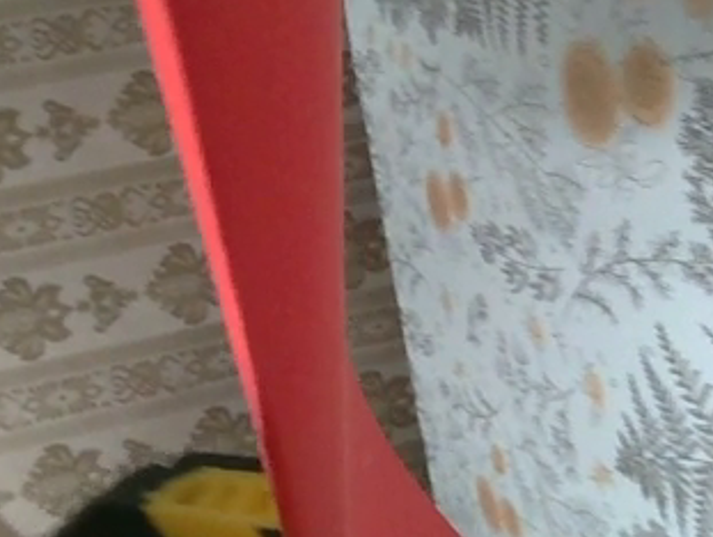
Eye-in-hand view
Query: Say how much deeper the spot at pixel (397,152) sits than the sheet near (264,129). Measure in centimeters.
Result: 56.7 centimeters
Query: Say how much deeper the spot at pixel (97,92) sits than the spot at pixel (707,115). Measure in centimeters.
Result: 43.4 centimeters
Query: Say how much deeper the spot at pixel (35,106) sits than the spot at pixel (450,262). Measure in centimeters.
Result: 14.1 centimeters
Query: How far back from the lens is the spot at pixel (127,386) in centimeters?
Result: 74.0 centimeters
Query: Need depth of the spot at pixel (422,343) from the camera. Measure in centimeters.
Result: 66.5 centimeters
Query: Distance between the spot at pixel (450,262) and the sheet near (264,129) please
Measure in centimeters.
Result: 50.8 centimeters
